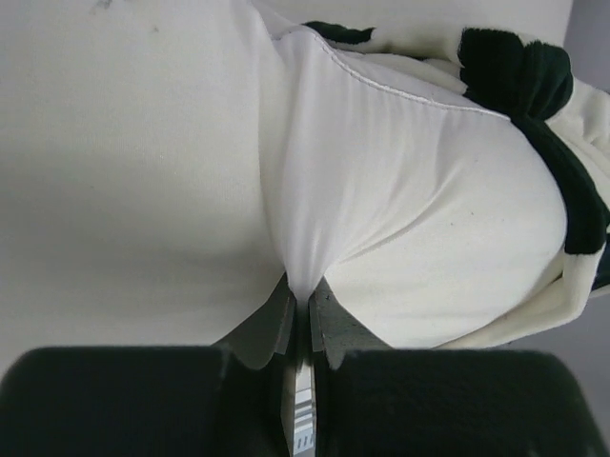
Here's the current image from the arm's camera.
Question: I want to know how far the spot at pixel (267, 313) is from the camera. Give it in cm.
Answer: Roughly 9.7 cm.

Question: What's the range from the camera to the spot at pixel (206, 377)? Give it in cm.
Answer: Roughly 3.2 cm.

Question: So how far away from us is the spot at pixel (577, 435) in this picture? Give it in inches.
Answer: Roughly 1.1 in.

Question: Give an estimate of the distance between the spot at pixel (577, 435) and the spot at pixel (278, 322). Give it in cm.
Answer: Roughly 6.8 cm.

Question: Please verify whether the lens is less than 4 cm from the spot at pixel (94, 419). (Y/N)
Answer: Y.

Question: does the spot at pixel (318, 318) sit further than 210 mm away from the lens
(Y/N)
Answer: N.

